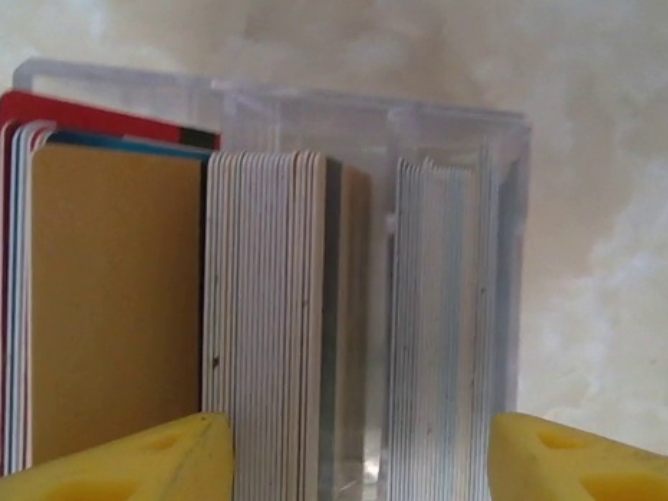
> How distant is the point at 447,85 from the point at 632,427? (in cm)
12.8 centimetres.
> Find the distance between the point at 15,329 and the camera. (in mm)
81 millimetres.
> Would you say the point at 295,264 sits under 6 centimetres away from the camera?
No.
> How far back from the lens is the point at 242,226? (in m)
0.096 metres.
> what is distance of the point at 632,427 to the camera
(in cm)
18.5 centimetres.
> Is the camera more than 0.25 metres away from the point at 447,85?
No.
